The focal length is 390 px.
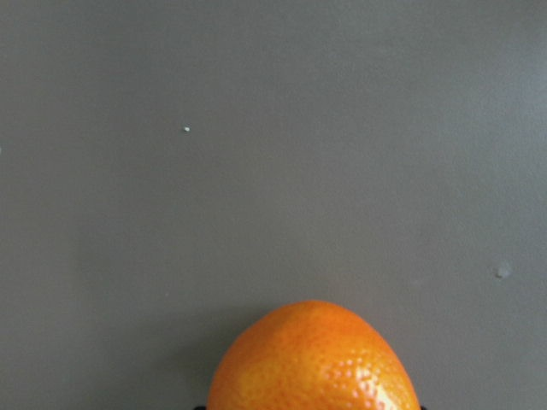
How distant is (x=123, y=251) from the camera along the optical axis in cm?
17.0

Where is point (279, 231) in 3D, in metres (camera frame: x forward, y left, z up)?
(0.167, -0.002, -0.012)

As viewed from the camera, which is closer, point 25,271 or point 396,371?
point 396,371

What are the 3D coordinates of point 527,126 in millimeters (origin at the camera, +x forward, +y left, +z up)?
(164, -106, 32)

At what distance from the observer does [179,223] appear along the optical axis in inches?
6.65

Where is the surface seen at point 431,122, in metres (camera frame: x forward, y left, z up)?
(0.165, -0.066, 0.034)

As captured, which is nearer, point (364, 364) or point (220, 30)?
point (364, 364)

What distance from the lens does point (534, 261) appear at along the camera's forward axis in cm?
16.4

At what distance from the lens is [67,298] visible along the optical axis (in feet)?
0.561

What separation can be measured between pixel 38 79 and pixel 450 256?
0.192m

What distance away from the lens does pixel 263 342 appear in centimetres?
12.5

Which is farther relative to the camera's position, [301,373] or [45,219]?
[45,219]

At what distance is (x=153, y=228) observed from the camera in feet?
0.555

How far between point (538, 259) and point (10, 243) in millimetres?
226

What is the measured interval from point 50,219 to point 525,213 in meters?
0.202

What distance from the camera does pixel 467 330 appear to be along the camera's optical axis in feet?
0.540

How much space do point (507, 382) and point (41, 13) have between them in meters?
0.253

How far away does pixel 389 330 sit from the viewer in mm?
165

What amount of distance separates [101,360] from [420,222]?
0.149 metres

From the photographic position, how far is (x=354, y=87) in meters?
0.166

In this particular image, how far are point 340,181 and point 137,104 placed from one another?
3.66 inches
